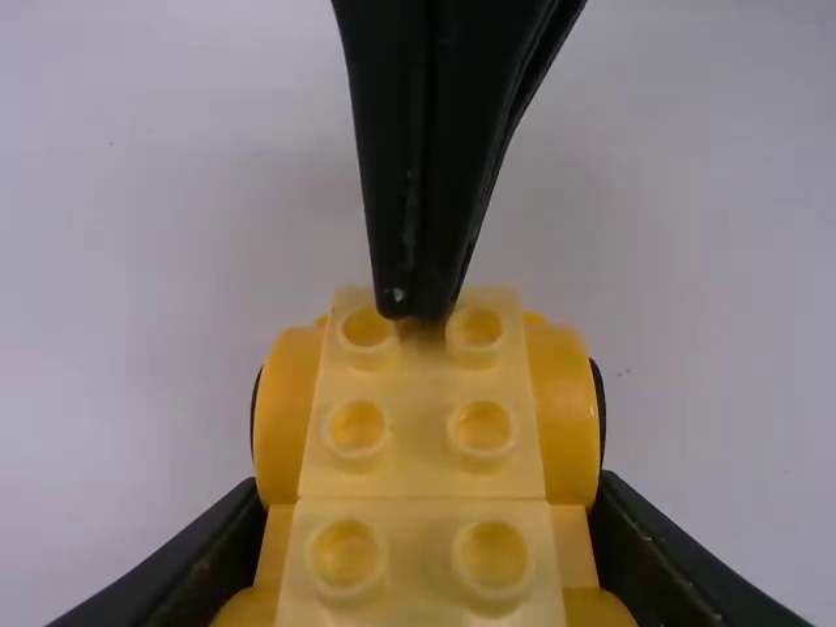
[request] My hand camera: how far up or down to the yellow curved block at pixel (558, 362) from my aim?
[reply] About 28 millimeters up.
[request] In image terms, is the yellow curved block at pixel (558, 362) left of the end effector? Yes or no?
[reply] no
